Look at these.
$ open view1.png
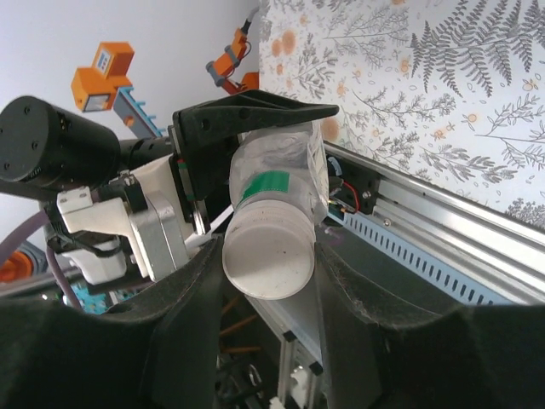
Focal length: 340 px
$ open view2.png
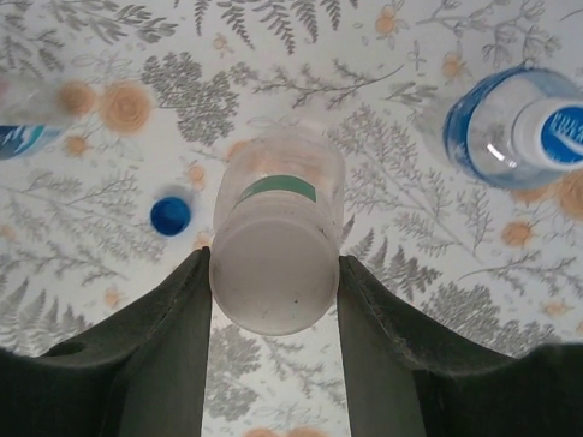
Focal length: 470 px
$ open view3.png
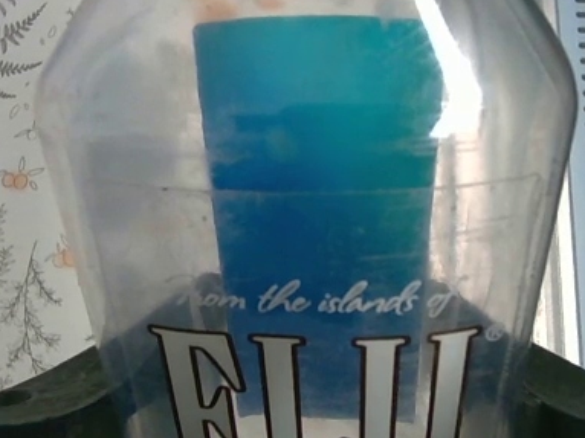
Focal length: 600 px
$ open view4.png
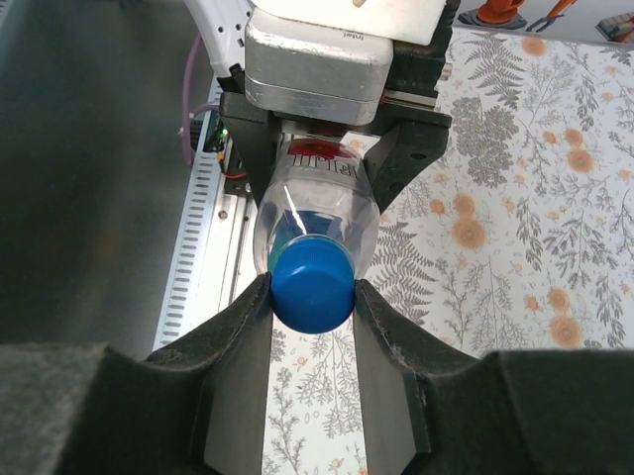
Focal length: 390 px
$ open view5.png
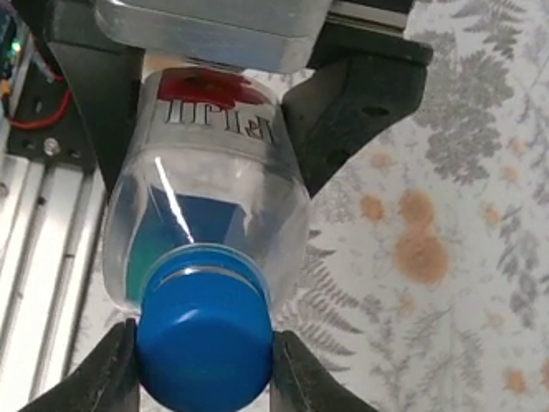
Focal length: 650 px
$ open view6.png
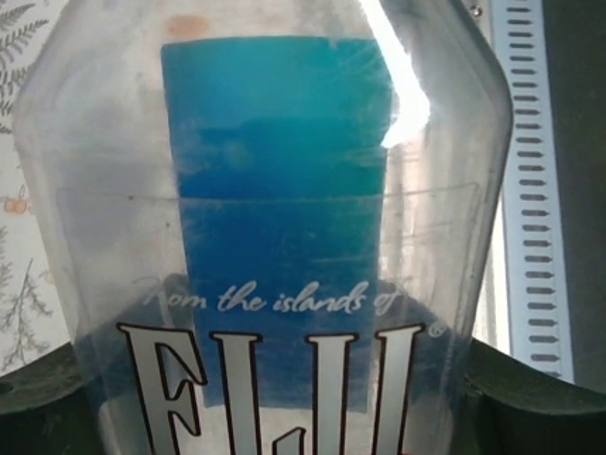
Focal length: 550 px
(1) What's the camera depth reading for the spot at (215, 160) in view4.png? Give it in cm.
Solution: 55
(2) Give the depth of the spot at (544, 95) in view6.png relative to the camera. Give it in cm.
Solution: 42
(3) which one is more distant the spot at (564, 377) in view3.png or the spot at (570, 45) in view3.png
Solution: spot at (570, 45) in view3.png
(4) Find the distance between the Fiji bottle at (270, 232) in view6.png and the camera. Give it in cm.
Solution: 5
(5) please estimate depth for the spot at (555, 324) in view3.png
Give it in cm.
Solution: 35
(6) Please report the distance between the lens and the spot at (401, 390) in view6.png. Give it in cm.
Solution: 6
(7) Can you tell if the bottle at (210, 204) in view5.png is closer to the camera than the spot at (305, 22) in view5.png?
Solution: no
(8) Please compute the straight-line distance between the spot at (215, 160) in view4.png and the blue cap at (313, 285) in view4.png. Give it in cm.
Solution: 46
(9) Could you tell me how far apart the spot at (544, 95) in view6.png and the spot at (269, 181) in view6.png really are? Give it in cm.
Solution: 42
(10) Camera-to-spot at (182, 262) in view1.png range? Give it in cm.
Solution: 19
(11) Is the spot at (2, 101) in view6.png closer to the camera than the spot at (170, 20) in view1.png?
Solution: yes
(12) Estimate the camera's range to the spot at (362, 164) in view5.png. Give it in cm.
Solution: 56
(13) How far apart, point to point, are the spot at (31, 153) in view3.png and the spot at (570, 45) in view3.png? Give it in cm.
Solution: 36
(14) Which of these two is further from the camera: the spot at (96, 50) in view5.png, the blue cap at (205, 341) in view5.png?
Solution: spot at (96, 50) in view5.png
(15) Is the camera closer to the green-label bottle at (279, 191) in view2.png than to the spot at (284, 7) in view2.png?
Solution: yes
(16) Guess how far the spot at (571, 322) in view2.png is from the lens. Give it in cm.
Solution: 37
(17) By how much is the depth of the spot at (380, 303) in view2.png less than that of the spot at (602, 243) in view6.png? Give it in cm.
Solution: 29
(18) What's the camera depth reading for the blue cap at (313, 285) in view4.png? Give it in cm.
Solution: 13
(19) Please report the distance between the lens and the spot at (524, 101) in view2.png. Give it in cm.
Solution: 22
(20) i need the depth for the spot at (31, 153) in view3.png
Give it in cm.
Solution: 39
